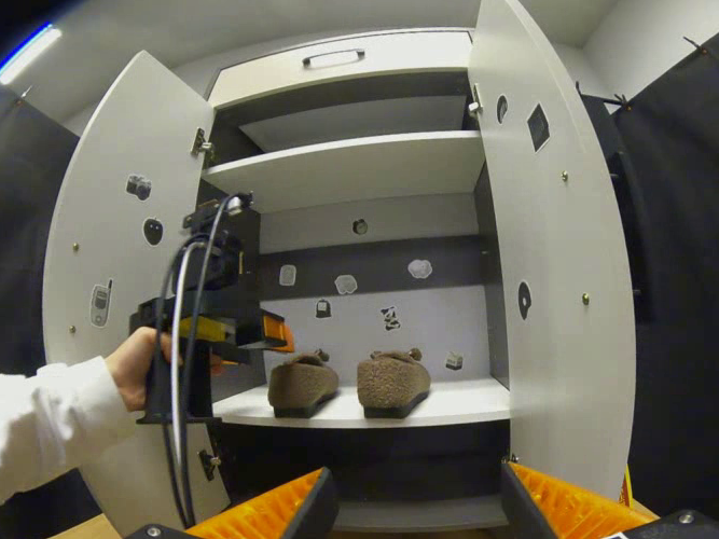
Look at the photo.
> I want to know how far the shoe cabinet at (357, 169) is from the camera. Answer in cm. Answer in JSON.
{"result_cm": 59.6}
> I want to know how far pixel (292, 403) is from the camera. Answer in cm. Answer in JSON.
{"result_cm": 43.4}
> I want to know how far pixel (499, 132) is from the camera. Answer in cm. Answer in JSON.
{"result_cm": 36.1}
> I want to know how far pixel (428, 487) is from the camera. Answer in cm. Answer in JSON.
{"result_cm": 49.2}
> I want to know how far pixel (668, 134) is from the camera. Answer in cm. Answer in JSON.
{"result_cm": 65.2}
